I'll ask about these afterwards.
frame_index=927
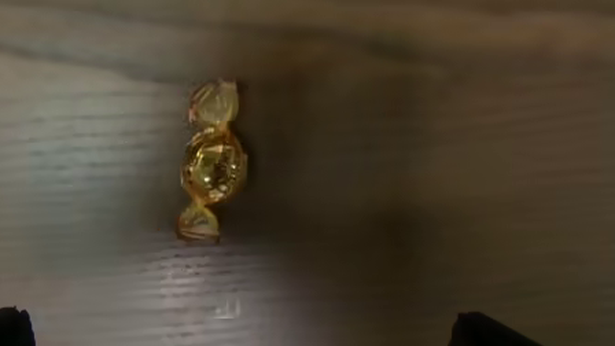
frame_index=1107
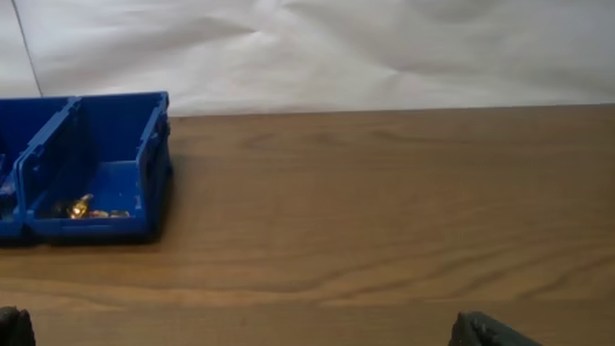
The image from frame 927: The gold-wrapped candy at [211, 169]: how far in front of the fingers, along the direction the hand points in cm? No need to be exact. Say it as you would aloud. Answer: seven centimetres
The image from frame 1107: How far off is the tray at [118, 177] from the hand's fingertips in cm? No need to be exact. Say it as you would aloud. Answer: forty centimetres
